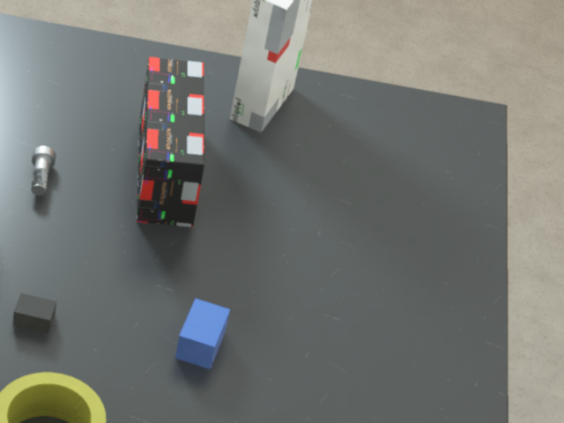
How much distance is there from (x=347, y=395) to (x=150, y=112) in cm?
36.3

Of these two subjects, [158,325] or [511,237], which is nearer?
[158,325]

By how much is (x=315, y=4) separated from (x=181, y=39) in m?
0.30

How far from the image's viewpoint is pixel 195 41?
136.29 inches

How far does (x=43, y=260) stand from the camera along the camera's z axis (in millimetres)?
1868

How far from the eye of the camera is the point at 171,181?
1885 millimetres

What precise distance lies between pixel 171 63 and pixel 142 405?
0.41 m

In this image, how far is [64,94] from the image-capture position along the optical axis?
80.61 inches

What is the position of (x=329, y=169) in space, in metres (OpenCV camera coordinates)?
(0.052, -0.046, 2.031)

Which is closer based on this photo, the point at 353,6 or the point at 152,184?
the point at 152,184

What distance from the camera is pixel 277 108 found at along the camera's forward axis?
2081mm

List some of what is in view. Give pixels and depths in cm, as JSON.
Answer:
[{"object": "bolt", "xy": [41, 168], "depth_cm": 193.2}, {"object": "block", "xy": [34, 313], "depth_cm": 179.1}]

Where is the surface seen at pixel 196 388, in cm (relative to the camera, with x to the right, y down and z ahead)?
(-8.3, 17.1, 178.3)

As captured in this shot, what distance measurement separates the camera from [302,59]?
3476 mm

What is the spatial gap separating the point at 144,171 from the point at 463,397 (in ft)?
1.29

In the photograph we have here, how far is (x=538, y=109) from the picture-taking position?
3.48 meters

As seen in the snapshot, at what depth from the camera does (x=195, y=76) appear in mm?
1964
